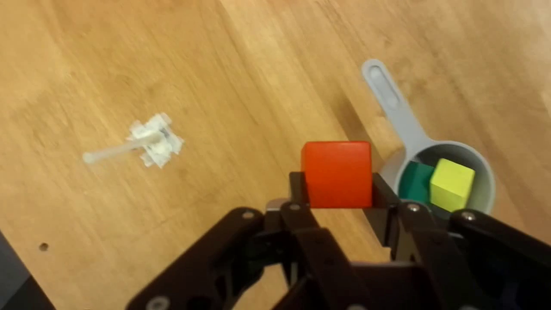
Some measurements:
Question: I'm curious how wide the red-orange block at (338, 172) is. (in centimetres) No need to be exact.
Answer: Close to 3cm.

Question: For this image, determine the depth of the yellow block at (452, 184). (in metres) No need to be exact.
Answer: It's roughly 0.27m from the lens.

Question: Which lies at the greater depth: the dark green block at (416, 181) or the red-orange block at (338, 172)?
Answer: I think the dark green block.

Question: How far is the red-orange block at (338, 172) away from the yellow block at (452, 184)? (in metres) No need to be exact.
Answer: They're about 0.17m apart.

